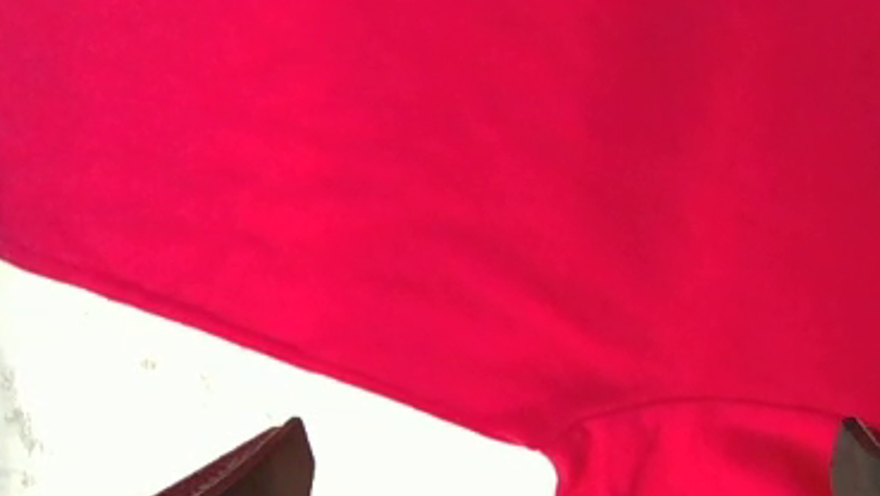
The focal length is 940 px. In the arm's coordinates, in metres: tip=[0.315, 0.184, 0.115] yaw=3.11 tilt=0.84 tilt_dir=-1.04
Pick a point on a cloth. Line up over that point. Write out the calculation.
Cloth: at (657, 113)
Spot straight below the gripper: (775, 337)
Offset right in the picture ~ -0.033 m
Offset up in the picture ~ 0.055 m
Picture right, in the arm's axes = (cos(yaw), sin(yaw)) = (cos(3.11), sin(3.11)) = (-1.000, 0.032)
Picture up, in the arm's axes = (-sin(yaw), cos(yaw)) = (-0.032, -1.000)
Move = offset right * picture right + offset up * picture up = -0.033 * (-1.000, 0.032) + 0.055 * (-0.032, -1.000) = (0.031, -0.056) m
Goal = tip + move = (0.315, 0.184) + (0.031, -0.056) = (0.346, 0.128) m
Length of the move = sqrt(0.031**2 + (-0.056)**2) = 0.064 m
Lined up to begin with (within 0.02 m)? 0.064 >= 0.02, so no
